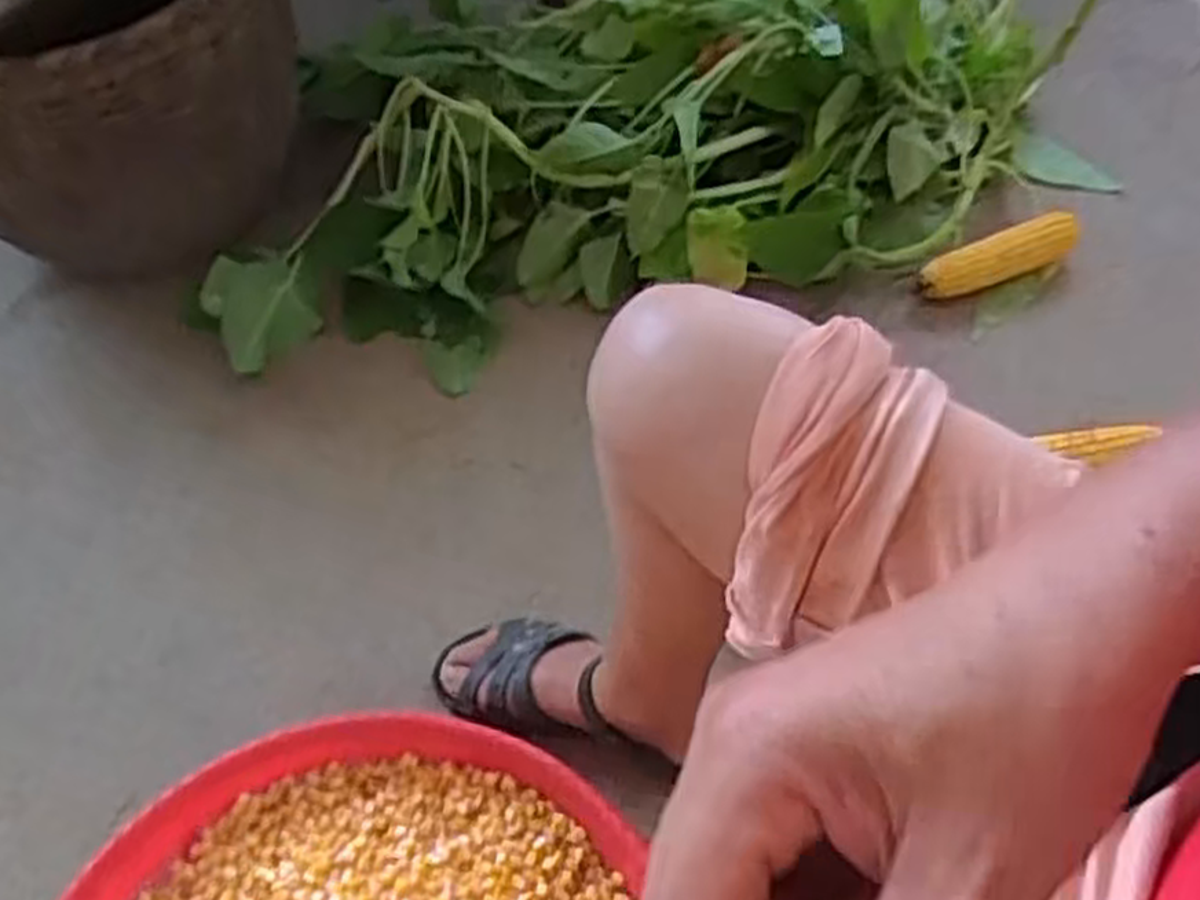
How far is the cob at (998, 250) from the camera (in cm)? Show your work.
Opposite edges: (918, 288), (1080, 227)
True size ≈ 18.4 cm
Apparent size = sqrt((1080 - 918)^2 + (288 - 227)^2) = 173 px
Focal length ≈ 1080 px
Depth = focal length * true size / apparent size = 1080 * 18.4 / 173 = 114.9 cm
